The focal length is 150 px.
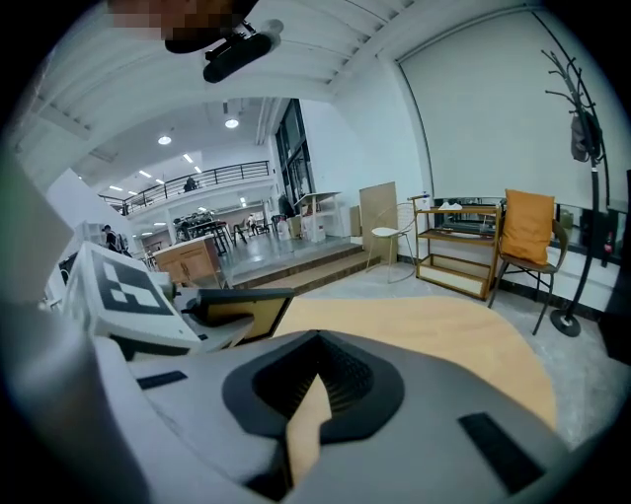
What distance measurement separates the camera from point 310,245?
2.357 meters

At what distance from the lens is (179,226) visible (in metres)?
3.161

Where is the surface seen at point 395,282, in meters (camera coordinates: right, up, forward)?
(0.785, -0.299, 1.347)

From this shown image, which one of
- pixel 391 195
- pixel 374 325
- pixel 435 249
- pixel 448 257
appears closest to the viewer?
pixel 374 325

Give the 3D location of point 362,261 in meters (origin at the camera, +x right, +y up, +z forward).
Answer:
(0.576, -0.120, 1.766)

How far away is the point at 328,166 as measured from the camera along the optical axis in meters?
2.618

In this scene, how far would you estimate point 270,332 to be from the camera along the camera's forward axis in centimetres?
24.9

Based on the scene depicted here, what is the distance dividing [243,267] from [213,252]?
0.494 metres

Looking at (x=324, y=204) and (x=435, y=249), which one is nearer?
(x=435, y=249)

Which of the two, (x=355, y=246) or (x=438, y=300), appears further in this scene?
(x=355, y=246)

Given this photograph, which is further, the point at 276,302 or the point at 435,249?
the point at 435,249

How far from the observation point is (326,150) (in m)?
2.526

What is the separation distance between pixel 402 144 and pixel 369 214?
980mm

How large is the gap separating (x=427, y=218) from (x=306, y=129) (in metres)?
3.243

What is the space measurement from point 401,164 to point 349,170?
0.940m

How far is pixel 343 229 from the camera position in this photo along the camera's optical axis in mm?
2473

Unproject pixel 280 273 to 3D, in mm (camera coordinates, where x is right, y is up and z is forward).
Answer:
(-398, -250, 1688)

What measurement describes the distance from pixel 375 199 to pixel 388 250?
68.6cm

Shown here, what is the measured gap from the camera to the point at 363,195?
6.624 ft

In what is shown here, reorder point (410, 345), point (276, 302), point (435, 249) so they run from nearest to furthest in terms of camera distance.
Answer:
point (276, 302), point (410, 345), point (435, 249)

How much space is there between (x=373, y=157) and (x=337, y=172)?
0.858 meters

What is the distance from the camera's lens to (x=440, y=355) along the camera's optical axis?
0.211m

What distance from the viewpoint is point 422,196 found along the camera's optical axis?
1171 millimetres
